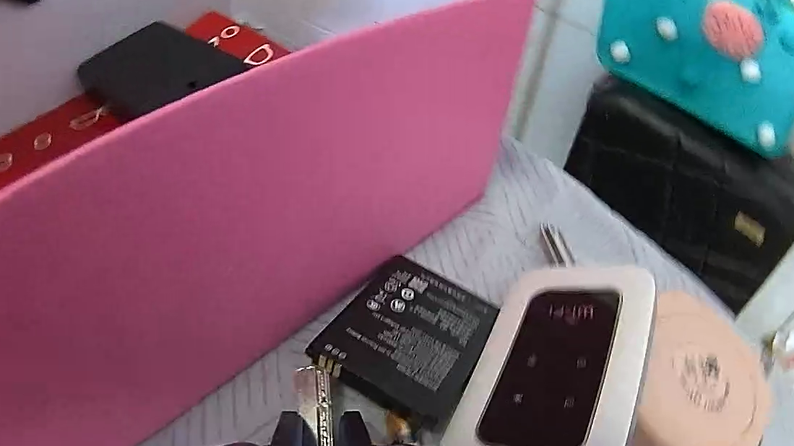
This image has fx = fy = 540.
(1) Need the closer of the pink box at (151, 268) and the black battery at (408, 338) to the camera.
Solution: The pink box.
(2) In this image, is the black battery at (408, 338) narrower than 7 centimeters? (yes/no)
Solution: Yes.
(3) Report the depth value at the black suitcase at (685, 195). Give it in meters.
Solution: 0.599 meters.
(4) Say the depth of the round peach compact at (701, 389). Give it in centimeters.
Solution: 15.8 centimeters.
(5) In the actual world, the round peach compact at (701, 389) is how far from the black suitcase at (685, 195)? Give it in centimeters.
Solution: 59.8 centimeters.
